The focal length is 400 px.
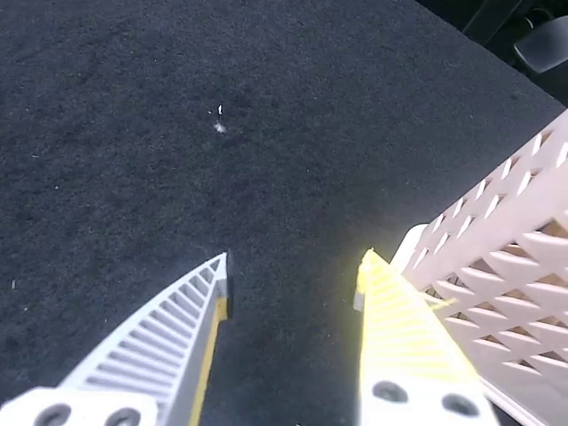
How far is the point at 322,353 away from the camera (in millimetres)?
186

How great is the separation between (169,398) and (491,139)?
0.994 feet

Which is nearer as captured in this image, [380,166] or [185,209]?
[185,209]

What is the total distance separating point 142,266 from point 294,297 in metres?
0.072

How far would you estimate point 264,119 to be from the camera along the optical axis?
0.813 ft

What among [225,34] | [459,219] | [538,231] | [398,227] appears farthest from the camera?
[225,34]

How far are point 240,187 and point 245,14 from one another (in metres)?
0.149

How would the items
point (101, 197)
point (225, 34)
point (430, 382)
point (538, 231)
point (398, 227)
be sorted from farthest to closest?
1. point (225, 34)
2. point (398, 227)
3. point (101, 197)
4. point (538, 231)
5. point (430, 382)

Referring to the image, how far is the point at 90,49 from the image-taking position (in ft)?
0.768

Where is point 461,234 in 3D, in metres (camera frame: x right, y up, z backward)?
(0.071, -0.010, -0.153)

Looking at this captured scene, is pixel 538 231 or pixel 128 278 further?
pixel 128 278

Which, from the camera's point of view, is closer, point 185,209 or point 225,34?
point 185,209

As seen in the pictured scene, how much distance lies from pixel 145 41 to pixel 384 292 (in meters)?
0.215

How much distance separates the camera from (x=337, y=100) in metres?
0.276

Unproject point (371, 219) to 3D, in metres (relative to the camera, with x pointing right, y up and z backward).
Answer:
(0.056, -0.007, -0.233)

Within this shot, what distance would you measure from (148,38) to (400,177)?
0.181 metres

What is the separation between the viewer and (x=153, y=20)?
0.261 metres

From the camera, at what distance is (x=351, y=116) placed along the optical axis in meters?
0.272

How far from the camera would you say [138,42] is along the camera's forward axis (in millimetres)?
248

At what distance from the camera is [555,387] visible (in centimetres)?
15.3

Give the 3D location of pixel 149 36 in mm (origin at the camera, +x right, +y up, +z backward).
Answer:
(-77, 107, -253)

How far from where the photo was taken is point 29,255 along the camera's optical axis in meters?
0.171

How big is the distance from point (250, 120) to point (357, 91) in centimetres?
8.9
